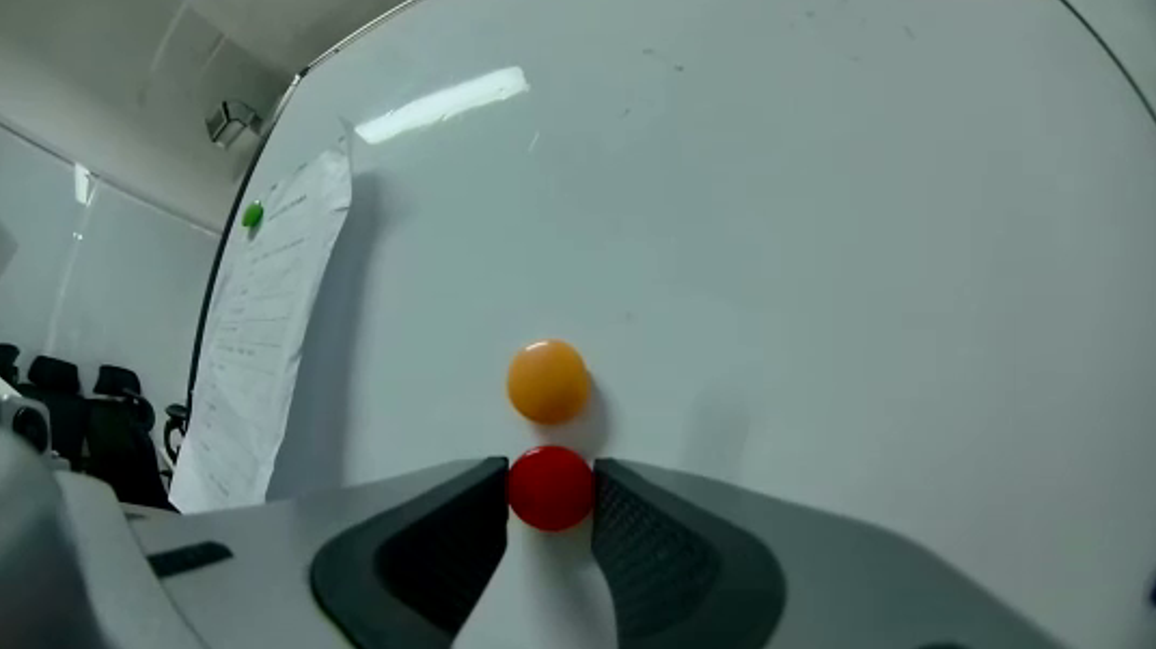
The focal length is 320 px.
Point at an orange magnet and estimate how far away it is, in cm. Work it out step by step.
Position in the image: (551, 378)
Opposite edges: (549, 339), (549, 425)
Size in pixels = 425 − 339 = 86 px
Physical size ≈ 2.9 cm
Depth = focal length × physical size ÷ size in pixels = 320 × 2.9 ÷ 86 = 10.8 cm
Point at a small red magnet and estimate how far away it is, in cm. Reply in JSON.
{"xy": [551, 490], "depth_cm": 10.3}
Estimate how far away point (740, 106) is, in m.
0.121
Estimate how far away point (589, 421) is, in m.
0.109
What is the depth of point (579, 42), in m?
0.166
